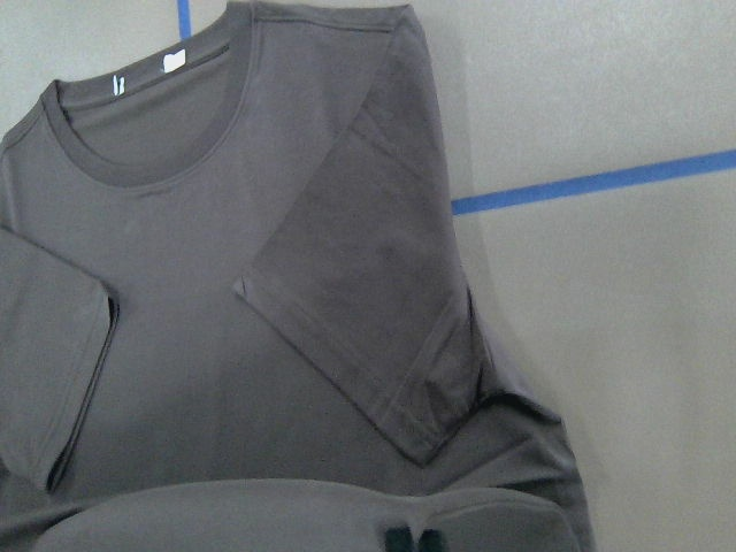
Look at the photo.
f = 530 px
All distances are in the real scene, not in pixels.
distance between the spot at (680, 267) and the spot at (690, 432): 8.9 centimetres.
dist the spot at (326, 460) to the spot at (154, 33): 34.5 centimetres.
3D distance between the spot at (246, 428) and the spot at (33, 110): 32.6 centimetres.
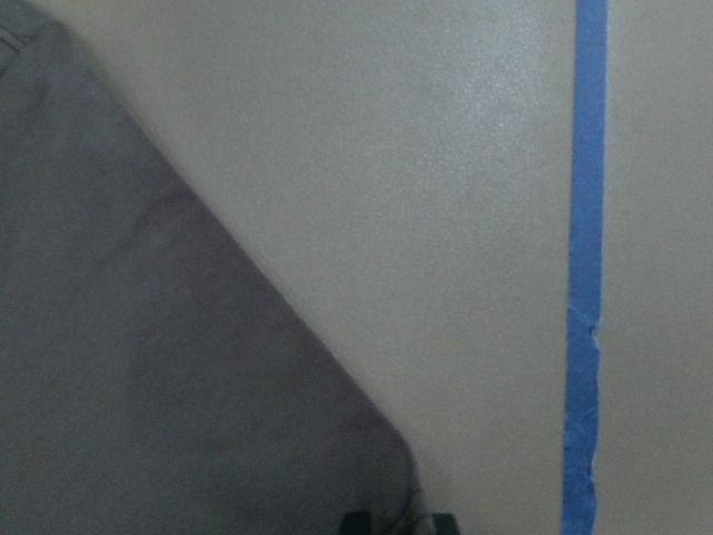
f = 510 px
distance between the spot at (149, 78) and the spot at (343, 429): 13.4 centimetres.
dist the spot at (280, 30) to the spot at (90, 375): 12.9 centimetres.
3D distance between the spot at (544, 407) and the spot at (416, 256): 6.0 centimetres.
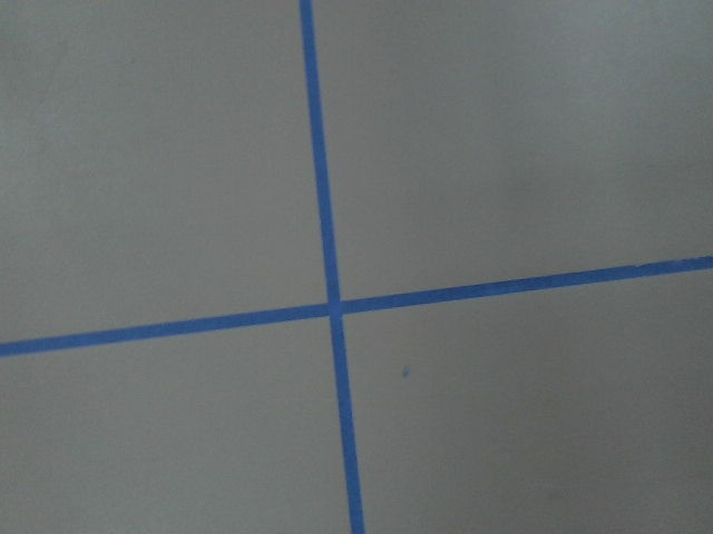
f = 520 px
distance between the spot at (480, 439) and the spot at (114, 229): 32.1 centimetres.
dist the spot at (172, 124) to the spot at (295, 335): 19.2 centimetres.
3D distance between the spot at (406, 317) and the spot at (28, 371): 28.6 centimetres.
